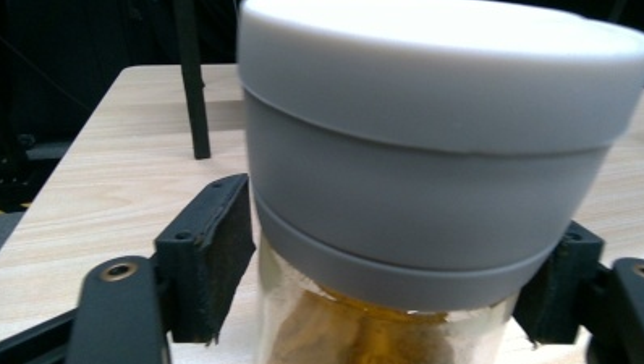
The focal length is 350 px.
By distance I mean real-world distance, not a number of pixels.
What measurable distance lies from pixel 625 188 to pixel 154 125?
441 millimetres

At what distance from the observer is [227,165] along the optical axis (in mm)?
298

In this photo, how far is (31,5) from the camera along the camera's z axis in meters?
1.097

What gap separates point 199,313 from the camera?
0.074 m

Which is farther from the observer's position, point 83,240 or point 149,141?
point 149,141

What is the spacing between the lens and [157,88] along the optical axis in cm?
45.5

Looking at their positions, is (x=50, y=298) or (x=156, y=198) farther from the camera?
(x=156, y=198)

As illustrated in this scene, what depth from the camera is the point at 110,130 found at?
0.340 metres

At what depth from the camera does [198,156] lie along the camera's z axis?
0.304 meters

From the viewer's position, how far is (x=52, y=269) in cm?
19.5

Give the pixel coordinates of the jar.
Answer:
[424,149]

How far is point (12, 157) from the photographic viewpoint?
1.045m

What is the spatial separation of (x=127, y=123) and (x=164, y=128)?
3.9cm

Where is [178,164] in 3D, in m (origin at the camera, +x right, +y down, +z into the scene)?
(-0.119, -0.015, 0.295)

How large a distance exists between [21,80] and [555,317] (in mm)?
1547

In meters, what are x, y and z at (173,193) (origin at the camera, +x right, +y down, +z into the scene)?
(-0.108, 0.008, 0.259)

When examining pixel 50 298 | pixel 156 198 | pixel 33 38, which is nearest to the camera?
pixel 50 298

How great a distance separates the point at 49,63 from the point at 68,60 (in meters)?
0.056
